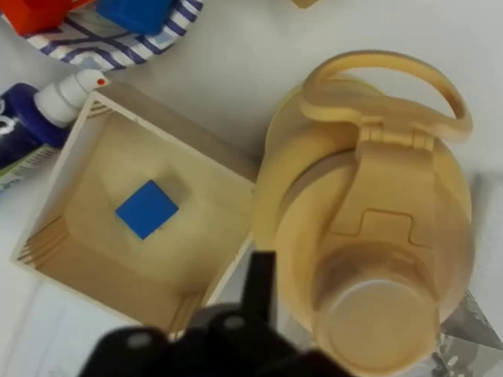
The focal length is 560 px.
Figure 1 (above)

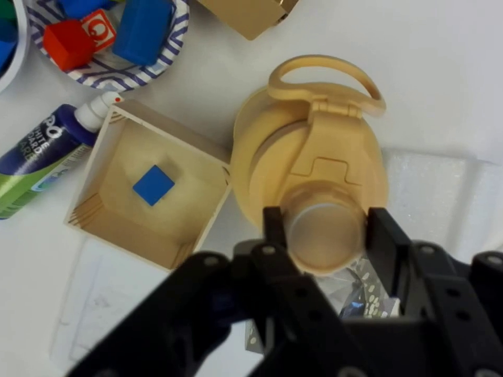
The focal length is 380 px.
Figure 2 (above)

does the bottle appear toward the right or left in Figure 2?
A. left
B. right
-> A
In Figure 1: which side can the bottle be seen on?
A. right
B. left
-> B
